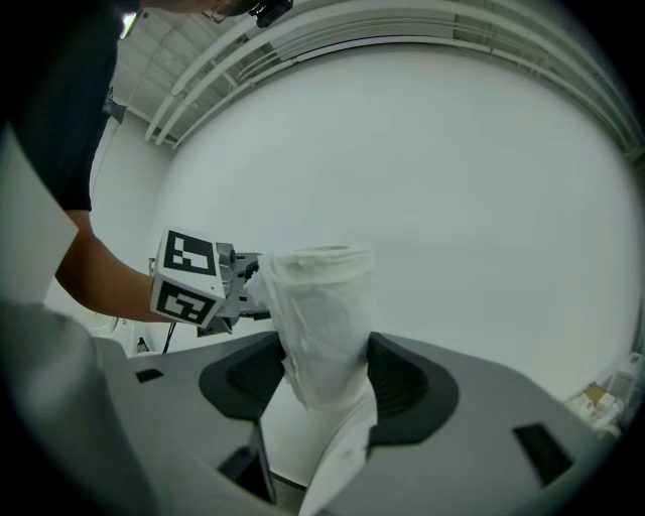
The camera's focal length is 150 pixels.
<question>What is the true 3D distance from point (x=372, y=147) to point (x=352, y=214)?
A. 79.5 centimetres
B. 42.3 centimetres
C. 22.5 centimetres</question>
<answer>C. 22.5 centimetres</answer>
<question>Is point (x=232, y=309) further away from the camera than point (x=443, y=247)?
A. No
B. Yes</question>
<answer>A. No</answer>
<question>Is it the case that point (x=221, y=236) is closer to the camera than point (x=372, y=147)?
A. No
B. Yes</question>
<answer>A. No</answer>
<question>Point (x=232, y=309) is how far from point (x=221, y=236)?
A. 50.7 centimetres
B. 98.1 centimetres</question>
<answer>A. 50.7 centimetres</answer>
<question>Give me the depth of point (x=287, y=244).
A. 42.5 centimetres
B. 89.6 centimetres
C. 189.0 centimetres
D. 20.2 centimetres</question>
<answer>A. 42.5 centimetres</answer>
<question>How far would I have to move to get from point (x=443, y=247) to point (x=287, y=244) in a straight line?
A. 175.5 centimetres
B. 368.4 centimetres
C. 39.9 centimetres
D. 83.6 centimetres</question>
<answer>C. 39.9 centimetres</answer>
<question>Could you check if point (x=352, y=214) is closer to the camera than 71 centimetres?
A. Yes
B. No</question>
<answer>A. Yes</answer>
